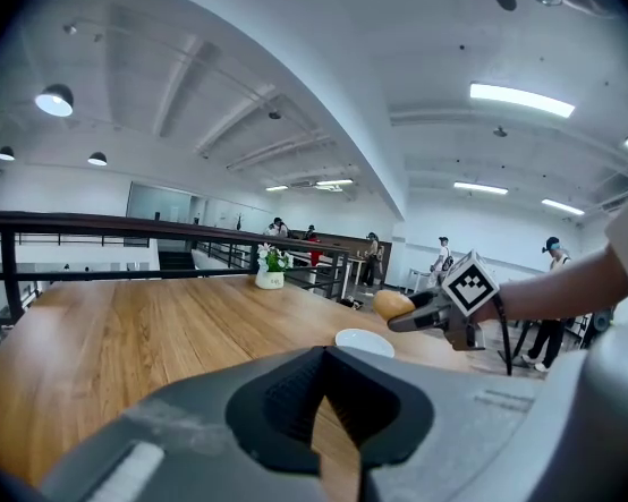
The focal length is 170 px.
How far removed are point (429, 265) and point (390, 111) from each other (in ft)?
12.291

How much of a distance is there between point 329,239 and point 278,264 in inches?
195.43

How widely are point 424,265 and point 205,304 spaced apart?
495.3 centimetres

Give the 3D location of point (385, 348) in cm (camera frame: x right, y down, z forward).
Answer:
(18.4, 25.0, 38.0)

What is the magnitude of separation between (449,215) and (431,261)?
1.324m

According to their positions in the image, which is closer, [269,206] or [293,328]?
[293,328]

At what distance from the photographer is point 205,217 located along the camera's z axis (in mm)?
5230

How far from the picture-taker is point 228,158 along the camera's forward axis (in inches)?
204.73

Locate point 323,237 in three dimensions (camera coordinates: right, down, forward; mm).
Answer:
(325, -461, 5721)

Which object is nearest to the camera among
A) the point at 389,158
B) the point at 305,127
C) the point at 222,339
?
the point at 222,339

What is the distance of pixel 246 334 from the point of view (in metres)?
0.363

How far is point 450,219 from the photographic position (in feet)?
12.372

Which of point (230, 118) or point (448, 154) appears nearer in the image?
point (448, 154)

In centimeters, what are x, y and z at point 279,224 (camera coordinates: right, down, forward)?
(-83.1, -63.1, 404.4)

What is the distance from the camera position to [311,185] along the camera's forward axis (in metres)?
5.024

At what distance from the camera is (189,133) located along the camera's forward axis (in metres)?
3.791

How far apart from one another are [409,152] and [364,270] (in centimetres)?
328.4

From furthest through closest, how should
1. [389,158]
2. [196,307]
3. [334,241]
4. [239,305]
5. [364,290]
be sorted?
[334,241] → [364,290] → [389,158] → [239,305] → [196,307]

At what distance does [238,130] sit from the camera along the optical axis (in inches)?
145.64

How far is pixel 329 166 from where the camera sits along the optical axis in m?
4.643

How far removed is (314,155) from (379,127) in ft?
8.008

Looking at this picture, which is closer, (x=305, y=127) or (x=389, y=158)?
(x=389, y=158)

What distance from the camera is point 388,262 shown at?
15.453 ft
